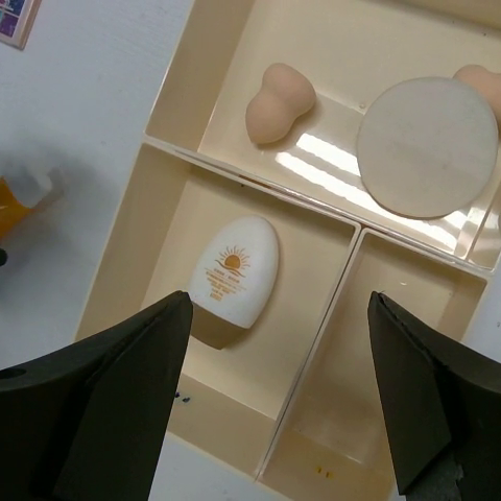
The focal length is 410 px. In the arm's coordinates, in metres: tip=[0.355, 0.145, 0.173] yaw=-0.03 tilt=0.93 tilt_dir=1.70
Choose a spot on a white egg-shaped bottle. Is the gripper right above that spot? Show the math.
White egg-shaped bottle: pixel (232, 279)
Where the gripper would land: (331, 284)
Error right in the image ~ -0.067 m
Error up in the image ~ 0.004 m
Image right, in the arm's axes = (cos(yaw), sin(yaw)) = (cos(-0.03), sin(-0.03)) = (1.000, -0.030)
Image up, in the arm's axes = (-sin(yaw), cos(yaw)) = (0.030, 1.000)
Move = error right * image right + error up * image up = -0.067 * (1.000, -0.030) + 0.004 * (0.030, 1.000) = (-0.067, 0.006) m
New position = tip + move = (0.355, 0.145) + (-0.067, 0.006) = (0.288, 0.151) m
Distance to move = sqrt((-0.067)**2 + 0.006**2) = 0.067 m
Lined up (within 0.02 m)? 0.067 >= 0.02, so no
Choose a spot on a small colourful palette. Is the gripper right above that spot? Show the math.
Small colourful palette: pixel (5, 20)
Where the gripper would land: (331, 284)
Error right in the image ~ -0.287 m
Error up in the image ~ 0.225 m
Image right, in the arm's axes = (cos(yaw), sin(yaw)) = (cos(-0.03), sin(-0.03)) = (1.000, -0.030)
Image up, in the arm's axes = (-sin(yaw), cos(yaw)) = (0.030, 1.000)
Move = error right * image right + error up * image up = -0.287 * (1.000, -0.030) + 0.225 * (0.030, 1.000) = (-0.280, 0.234) m
New position = tip + move = (0.355, 0.145) + (-0.280, 0.234) = (0.075, 0.379) m
Distance to move = sqrt((-0.280)**2 + 0.234**2) = 0.365 m
Lined up (within 0.02 m)? 0.365 >= 0.02, so no
